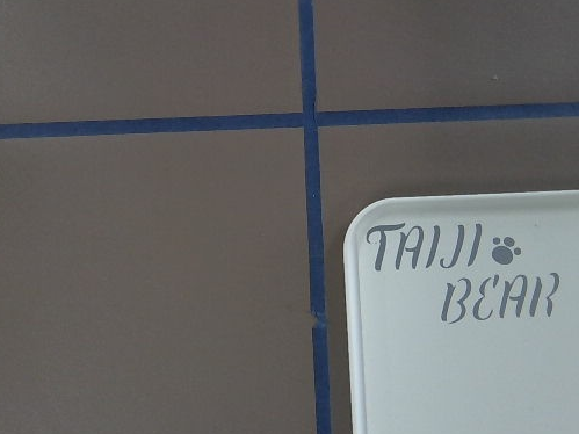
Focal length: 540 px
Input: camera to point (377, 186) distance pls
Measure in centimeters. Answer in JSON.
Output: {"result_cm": 37.1}
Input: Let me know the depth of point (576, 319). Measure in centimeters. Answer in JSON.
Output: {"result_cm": 37.4}
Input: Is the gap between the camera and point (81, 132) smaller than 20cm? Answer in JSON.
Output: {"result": false}
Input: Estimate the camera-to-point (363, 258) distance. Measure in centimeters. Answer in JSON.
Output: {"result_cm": 36.7}
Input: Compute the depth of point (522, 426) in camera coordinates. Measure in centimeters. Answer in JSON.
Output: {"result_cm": 36.9}
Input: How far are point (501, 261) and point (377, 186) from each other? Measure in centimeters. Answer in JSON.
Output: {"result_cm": 9.8}
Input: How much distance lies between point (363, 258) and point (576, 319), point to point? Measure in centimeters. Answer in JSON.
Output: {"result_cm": 15.0}
